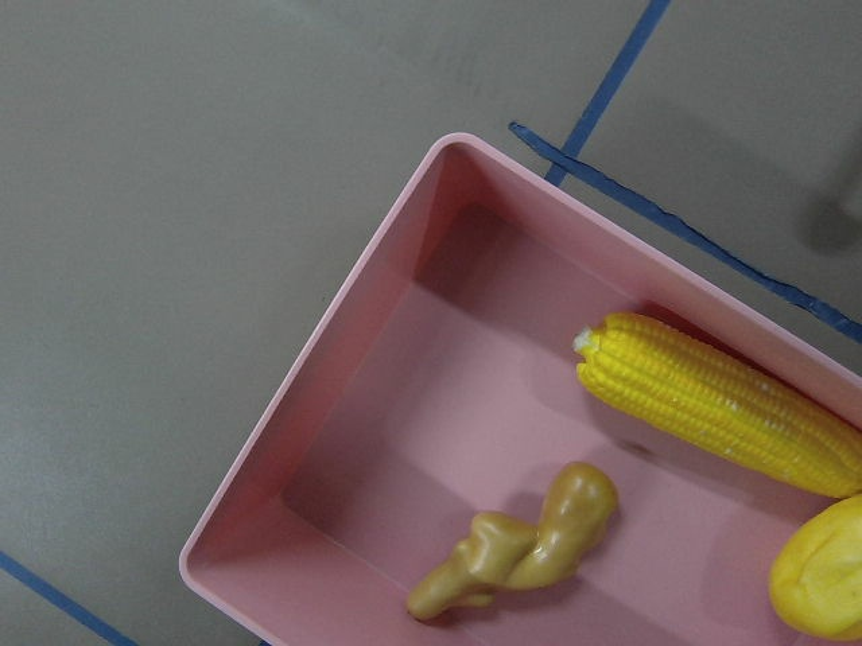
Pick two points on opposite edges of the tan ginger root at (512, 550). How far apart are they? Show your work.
Real span: about 13.3 cm
Edges: (407, 608), (616, 494)
Apparent span = sqrt((616 - 407)^2 + (608 - 494)^2) = 238 px
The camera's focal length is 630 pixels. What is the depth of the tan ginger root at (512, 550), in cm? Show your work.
Distance = focal length * real span / apparent span = 630 * 13.3 / 238 = 35.2 cm
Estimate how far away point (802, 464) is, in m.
0.313
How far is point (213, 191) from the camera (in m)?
0.383
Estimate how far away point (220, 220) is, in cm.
38.3
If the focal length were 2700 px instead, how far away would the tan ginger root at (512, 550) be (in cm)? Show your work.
Distance = focal length * real span / apparent span = 2700 * 13.3 / 238 = 150.9 cm
